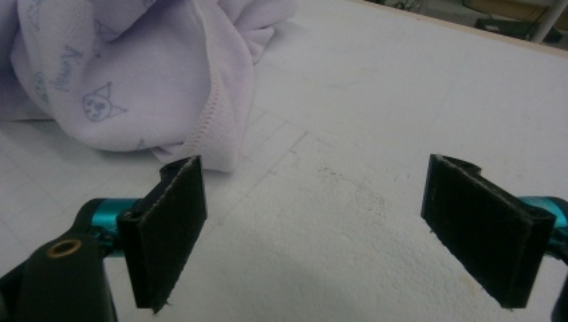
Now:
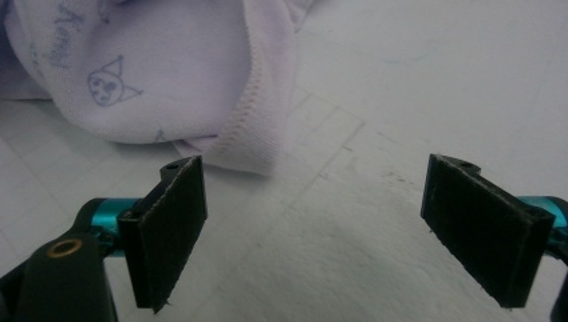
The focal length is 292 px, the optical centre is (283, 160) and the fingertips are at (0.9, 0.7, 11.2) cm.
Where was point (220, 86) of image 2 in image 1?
[190, 104]
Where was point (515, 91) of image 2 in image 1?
[425, 107]
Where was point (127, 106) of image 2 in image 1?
[114, 121]
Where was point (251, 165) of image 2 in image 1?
[212, 162]
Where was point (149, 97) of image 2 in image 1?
[132, 114]
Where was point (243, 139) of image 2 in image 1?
[205, 141]
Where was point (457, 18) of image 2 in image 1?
[385, 52]
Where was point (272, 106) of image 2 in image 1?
[227, 117]
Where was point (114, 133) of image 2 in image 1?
[103, 142]
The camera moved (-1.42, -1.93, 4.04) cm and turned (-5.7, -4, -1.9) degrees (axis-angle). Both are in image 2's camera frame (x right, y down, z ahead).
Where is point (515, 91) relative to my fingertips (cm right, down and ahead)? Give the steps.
Match in image 1: (425, 107)
Lens distortion: small
With the camera's turn undone = (425, 107) rotated by (5.7, 4, 1.9) degrees = (457, 79)
Parallax in x = 457 - 515 = -58 px
Pixels from centre = 457 - 283 = 174 px
Depth = (focal length * move right - pixels from centre * move ahead) / parallax = (292 * (-1.42) - 174 * 4.04) / (-58) = (-414.64 - 702.96) / (-58) = -1117.6 / (-58) = 19.3 cm
Right of the camera ~ 15.5 cm
Down from the camera ~ -4.6 cm
From the fingertips = (right, down, depth) - fingertips = (15.5, -4.6, 19.3) - (0.9, 0.7, 11.2) = (14.6, -5.3, 8.1) cm
Between the fingers? no
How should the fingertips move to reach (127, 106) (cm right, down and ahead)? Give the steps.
Match in image 1: (114, 121)
Lens distortion: small
With the camera's turn undone = (114, 121) rotated by (5.7, 4, 1.9) degrees = (139, 88)
Parallax in y = 88 - 106 = -18 px
Pixels from centre = 88 - 160 = -72 px
Depth = (focal length * move down - pixels from centre * move ahead) / parallax = (292 * (-1.93) - (-72) * 4.04) / (-18) = (-563.56 - (-290.88)) / (-18) = -272.68 / (-18) = 15.1 cm
Right of the camera = (x - centre x) * depth / focal length = (127 - 283) * 15.1 / 292 = -8.1 cm
Down from the camera = (y - centre y) * depth / focal length = (106 - 160) * 15.1 / 292 = -2.8 cm
From the fingertips = (right, down, depth) - fingertips = (-8.1, -2.8, 15.1) - (0.9, 0.7, 11.2) = (-9.0, -3.5, 3.9) cm
Between the fingers? no
